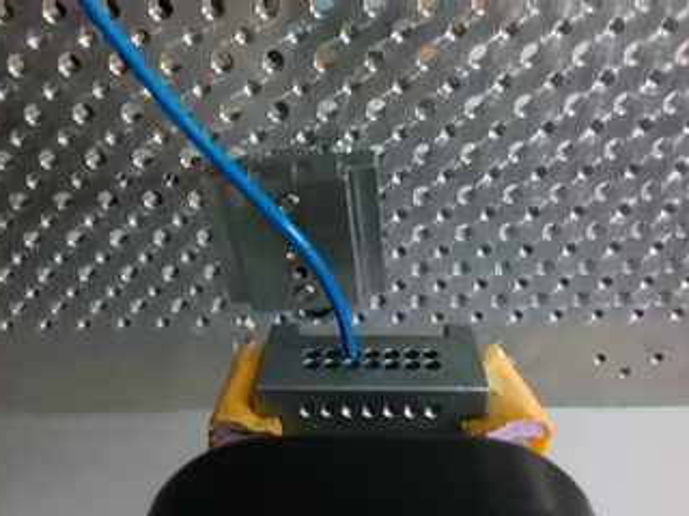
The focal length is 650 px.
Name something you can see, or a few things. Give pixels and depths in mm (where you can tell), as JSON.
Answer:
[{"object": "fixture", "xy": [360, 226]}, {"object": "connector", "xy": [367, 373], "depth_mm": 125}]

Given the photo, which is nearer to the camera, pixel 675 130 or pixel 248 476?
pixel 248 476

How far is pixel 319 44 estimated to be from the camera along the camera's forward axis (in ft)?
0.830

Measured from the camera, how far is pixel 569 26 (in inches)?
9.70

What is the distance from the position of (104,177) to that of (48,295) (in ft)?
0.255

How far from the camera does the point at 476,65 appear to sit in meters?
0.256

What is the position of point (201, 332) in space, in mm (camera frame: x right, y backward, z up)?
(-74, -338, -39)

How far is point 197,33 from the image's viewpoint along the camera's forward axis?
252 mm

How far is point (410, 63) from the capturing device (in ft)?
0.840

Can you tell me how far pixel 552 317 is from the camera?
32.8 cm

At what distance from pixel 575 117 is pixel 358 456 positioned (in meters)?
0.218

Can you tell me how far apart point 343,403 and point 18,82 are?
216mm

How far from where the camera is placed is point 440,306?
324 millimetres

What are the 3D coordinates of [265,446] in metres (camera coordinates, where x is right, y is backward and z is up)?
(-0.011, -0.091, -0.026)

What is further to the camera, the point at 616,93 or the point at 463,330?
the point at 616,93

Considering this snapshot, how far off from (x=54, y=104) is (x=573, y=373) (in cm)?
28.4

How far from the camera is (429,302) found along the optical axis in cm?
32.2

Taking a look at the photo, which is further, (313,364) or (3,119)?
(3,119)
